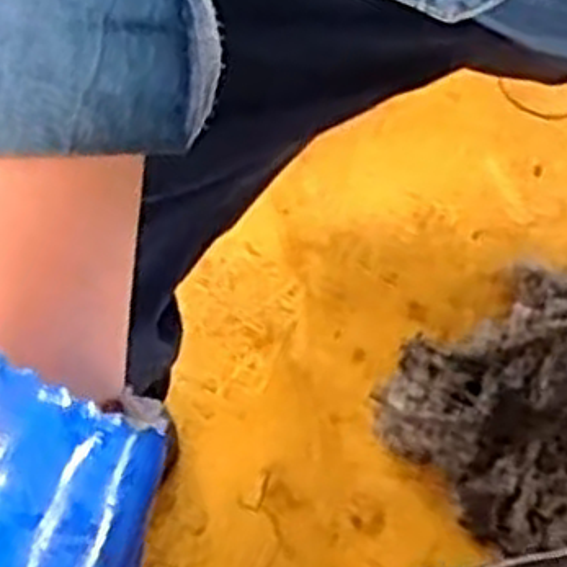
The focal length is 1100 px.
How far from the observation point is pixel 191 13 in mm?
317

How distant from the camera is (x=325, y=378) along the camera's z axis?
784 millimetres

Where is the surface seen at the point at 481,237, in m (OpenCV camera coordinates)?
(0.141, -0.035, 0.821)

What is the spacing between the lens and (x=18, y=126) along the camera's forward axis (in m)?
0.27

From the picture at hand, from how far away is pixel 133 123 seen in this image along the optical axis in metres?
0.29

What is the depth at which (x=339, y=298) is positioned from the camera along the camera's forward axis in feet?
2.63

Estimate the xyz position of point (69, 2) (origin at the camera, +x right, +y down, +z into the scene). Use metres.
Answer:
(-0.055, -0.072, 0.274)

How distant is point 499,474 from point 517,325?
0.10 meters

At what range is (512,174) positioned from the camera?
84.3 cm

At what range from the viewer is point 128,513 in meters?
0.21

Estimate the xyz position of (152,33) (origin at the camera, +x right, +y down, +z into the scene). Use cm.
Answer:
(-3.6, -6.9, 29.6)

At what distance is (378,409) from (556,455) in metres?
0.11

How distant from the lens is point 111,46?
0.28 metres

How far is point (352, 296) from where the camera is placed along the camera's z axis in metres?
0.80
